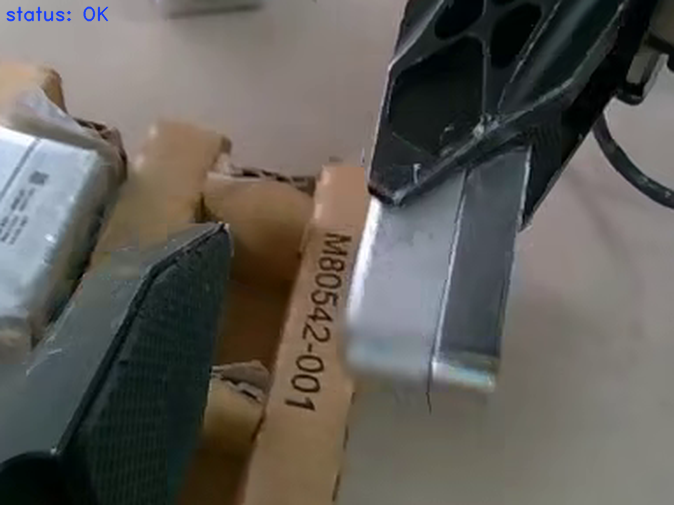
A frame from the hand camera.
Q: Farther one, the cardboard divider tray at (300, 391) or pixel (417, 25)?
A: The cardboard divider tray at (300, 391).
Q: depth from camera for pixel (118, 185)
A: 16.1 centimeters.
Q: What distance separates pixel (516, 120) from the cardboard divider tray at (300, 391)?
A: 7.7 centimeters.
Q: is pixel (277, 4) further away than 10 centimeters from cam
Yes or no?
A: Yes.
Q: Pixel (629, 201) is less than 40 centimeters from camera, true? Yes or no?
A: Yes.
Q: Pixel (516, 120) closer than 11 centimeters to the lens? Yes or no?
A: Yes.
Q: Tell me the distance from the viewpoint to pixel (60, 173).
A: 14.5 centimeters.
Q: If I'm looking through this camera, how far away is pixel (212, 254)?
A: 10.1 centimeters.
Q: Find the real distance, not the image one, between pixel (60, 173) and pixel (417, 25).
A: 8.4 centimeters.
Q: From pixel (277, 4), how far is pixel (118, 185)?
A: 12.3 centimeters.
